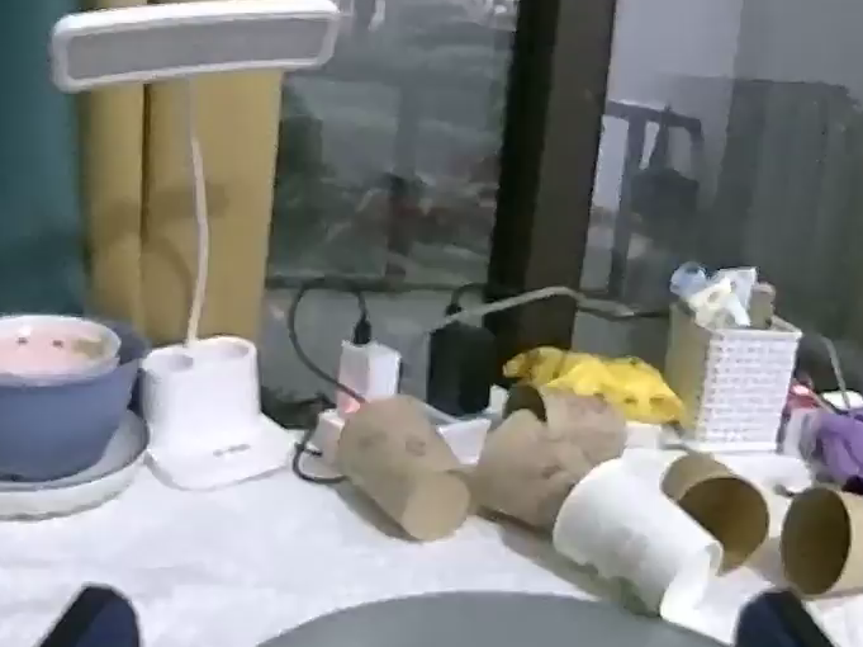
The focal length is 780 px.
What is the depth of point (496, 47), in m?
0.71
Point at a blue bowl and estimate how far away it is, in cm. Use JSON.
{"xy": [3, 428], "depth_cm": 42.6}
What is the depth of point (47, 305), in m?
0.54
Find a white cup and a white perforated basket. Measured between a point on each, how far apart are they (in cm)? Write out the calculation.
White cup: at (615, 525), depth ≈ 42.9 cm
White perforated basket: at (728, 376), depth ≈ 64.4 cm
Offset across the image ≈ 17.9 cm
Depth offset = 64.4 − 42.9 = 21.5 cm
Distance = √(offset across the image² + depth offset²) = √(17.9² + 21.5²) = 28.0 cm
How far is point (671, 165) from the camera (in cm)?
80.0
